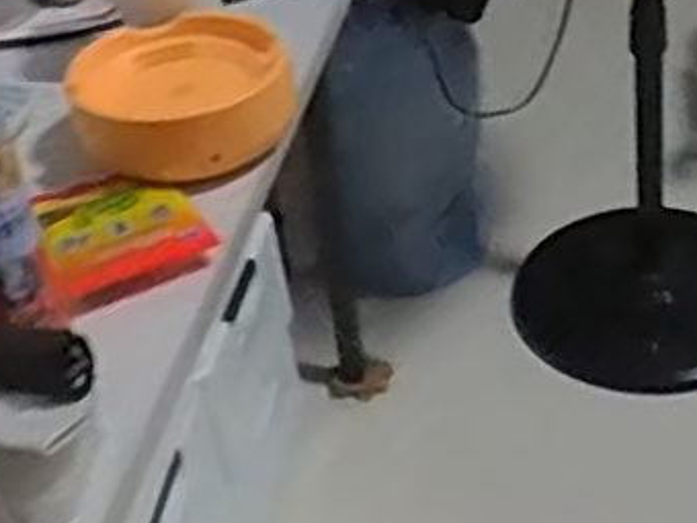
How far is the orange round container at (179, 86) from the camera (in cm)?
75.6
